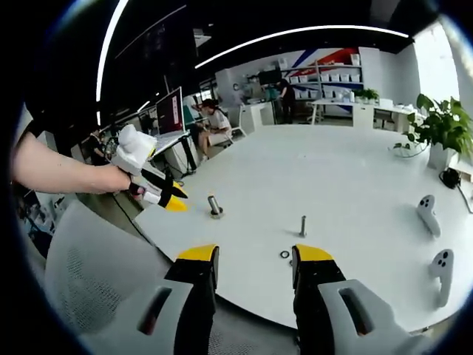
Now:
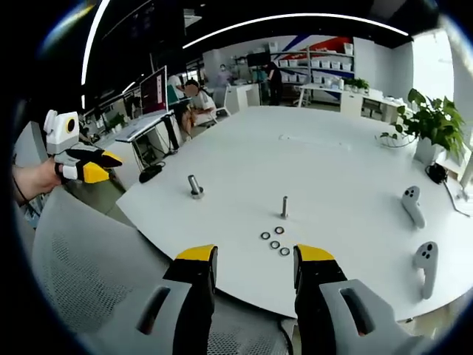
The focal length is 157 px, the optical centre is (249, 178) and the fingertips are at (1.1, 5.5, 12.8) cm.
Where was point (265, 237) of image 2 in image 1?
[284, 255]
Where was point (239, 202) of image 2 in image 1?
[258, 222]
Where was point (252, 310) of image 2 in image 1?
[267, 326]
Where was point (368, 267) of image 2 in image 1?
[382, 279]
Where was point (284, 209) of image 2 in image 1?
[302, 228]
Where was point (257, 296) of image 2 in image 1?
[272, 311]
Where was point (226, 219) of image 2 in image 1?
[245, 238]
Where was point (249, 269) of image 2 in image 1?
[266, 287]
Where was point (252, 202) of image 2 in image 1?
[271, 221]
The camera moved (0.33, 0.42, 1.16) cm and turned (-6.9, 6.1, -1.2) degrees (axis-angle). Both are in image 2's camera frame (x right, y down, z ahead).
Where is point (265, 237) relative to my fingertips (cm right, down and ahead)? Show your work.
Match in image 1: (284, 255)
Lens distortion: small
Corrected for the turn = (284, 255) rotated by (6.9, -6.1, 1.2) degrees = (264, 232)
Shift in y = 232 − 237 = -5 px, too small to triangulate
Depth by eye ≈ 28.9 cm
Right of the camera ≈ 3.3 cm
Down from the camera ≈ 11.5 cm
Offset = (right, down, depth) − fingertips = (3.3, 11.5, 28.9) − (1.1, 5.5, 12.8) = (2.2, 6.0, 16.1) cm
Is that point where the fingertips would close? no
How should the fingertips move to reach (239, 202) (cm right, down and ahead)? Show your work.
Match in image 1: (258, 222)
Lens distortion: small
Corrected for the turn = (258, 222) rotated by (6.9, -6.1, 1.2) degrees = (241, 202)
Shift in x = 241 − 239 = 2 px, too small to triangulate
Depth by eye ≈ 37.4 cm
Right of the camera ≈ -2.2 cm
Down from the camera ≈ 5.8 cm
Offset = (right, down, depth) − fingertips = (-2.2, 5.8, 37.4) − (1.1, 5.5, 12.8) = (-3.3, 0.3, 24.6) cm
Is that point where the fingertips would close? no
